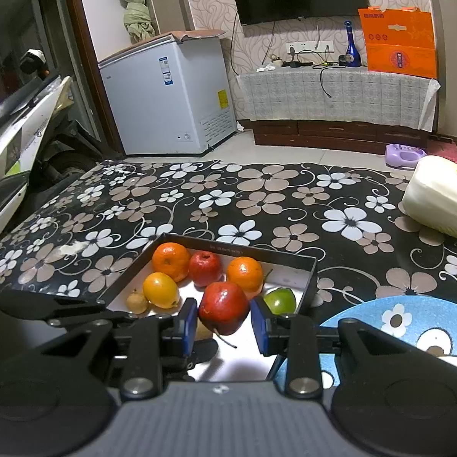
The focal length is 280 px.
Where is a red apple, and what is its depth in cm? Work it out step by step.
Location: (225, 306)
Endpoints: (213, 331), (234, 283)
Apparent span = √((234 − 213)² + (331 − 283)²) = 52 px
Real span ≈ 2.8 cm
Depth = focal length × real span ÷ apparent span = 280 × 2.8 ÷ 52 = 15.1 cm
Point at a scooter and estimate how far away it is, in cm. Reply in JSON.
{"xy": [4, 168], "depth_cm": 85.4}
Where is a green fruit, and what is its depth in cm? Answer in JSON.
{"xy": [280, 300], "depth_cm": 22.4}
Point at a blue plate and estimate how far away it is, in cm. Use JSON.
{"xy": [437, 326], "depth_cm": 17.2}
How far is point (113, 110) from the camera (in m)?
2.033
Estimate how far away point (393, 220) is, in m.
0.317
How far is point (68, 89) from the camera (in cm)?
109.5
